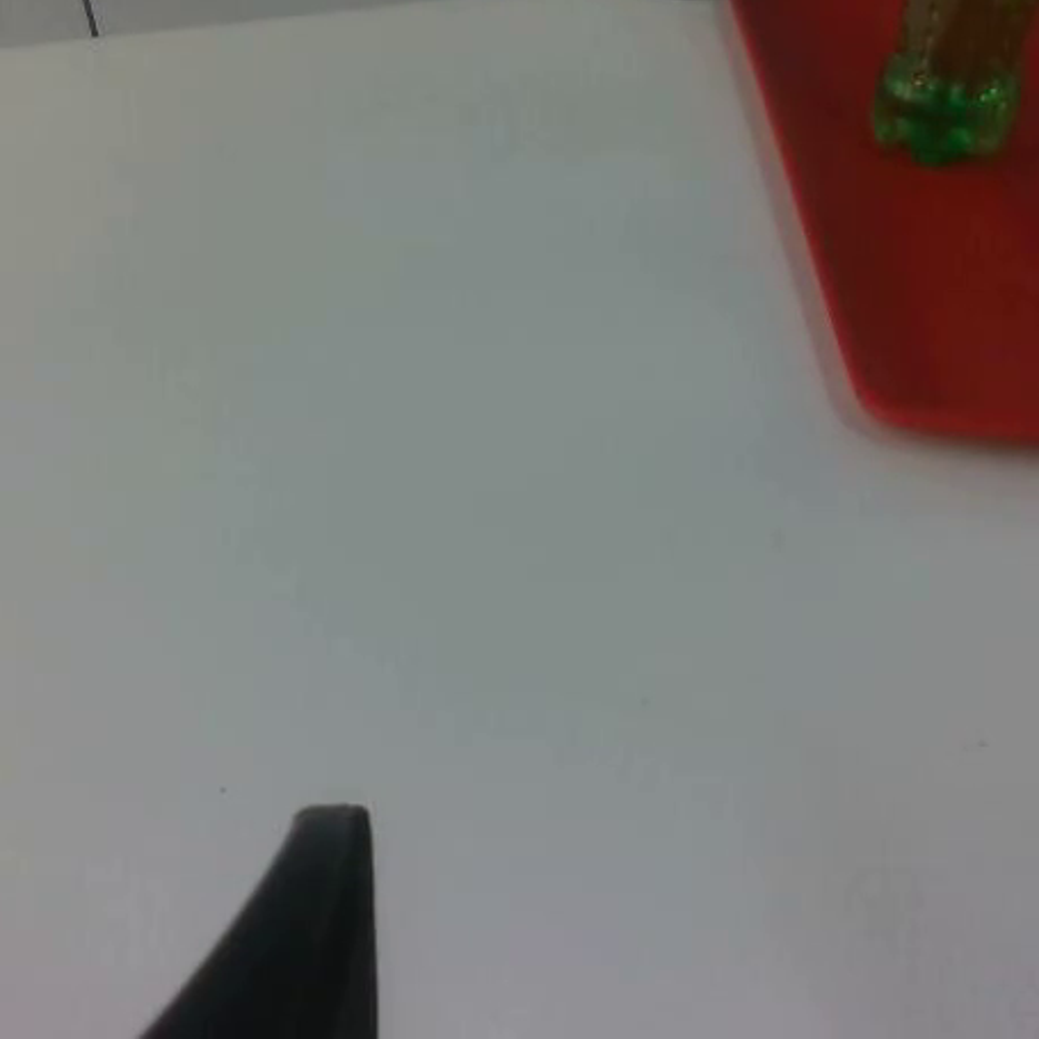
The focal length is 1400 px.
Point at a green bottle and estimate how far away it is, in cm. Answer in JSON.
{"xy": [944, 108], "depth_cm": 60.8}
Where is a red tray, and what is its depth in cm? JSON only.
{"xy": [976, 279], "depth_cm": 57.6}
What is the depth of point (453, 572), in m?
0.495
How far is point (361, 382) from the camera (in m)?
0.559
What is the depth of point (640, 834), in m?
0.426
